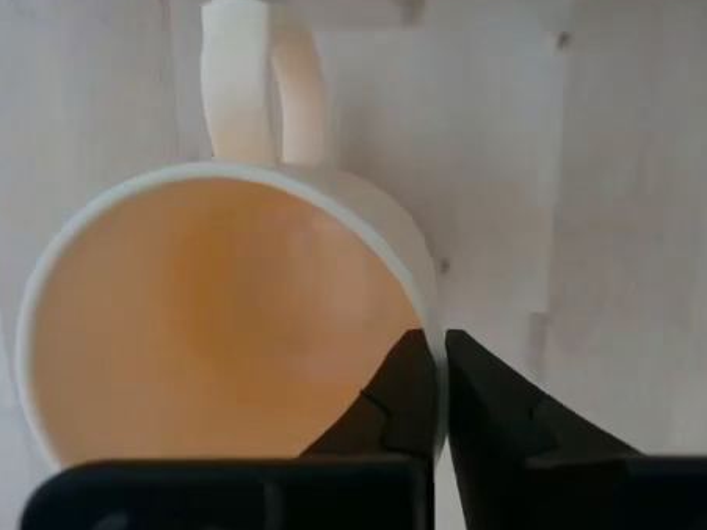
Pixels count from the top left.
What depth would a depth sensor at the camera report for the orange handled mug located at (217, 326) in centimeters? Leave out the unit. 15.4
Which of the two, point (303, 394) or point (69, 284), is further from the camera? point (303, 394)
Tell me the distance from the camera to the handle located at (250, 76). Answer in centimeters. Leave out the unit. 10.9
